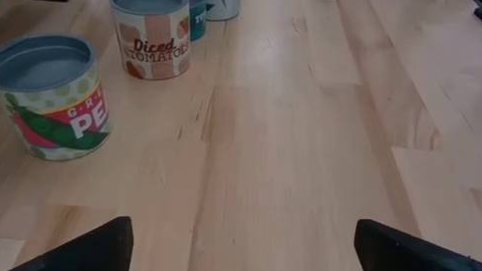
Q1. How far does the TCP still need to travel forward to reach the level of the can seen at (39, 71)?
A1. 0.120 m.

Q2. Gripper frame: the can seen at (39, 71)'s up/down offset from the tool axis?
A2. 0.051 m up.

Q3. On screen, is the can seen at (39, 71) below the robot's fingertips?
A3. No.

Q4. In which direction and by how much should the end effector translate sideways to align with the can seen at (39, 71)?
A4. 0.128 m left.

